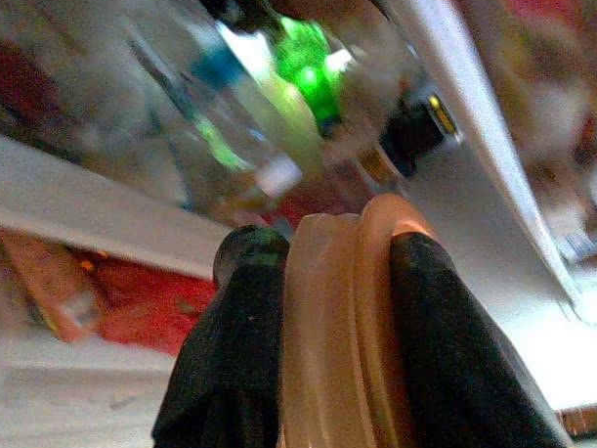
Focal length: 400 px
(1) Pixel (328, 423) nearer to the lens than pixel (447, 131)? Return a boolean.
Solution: True
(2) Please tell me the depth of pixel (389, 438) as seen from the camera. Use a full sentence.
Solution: The depth at pixel (389, 438) is 5.9 centimeters.
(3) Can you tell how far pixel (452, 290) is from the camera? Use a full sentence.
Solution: From where the picture was taken, pixel (452, 290) is about 6.6 centimeters away.
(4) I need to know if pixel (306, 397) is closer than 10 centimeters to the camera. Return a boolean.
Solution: True
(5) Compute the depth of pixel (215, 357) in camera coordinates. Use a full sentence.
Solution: From the lens, pixel (215, 357) is about 5.9 centimeters away.
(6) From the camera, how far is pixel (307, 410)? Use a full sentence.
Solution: The depth at pixel (307, 410) is 6.6 centimeters.
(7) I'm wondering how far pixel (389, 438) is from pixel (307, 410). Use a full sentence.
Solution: The vector from pixel (307, 410) to pixel (389, 438) has a length of 1.4 centimeters.
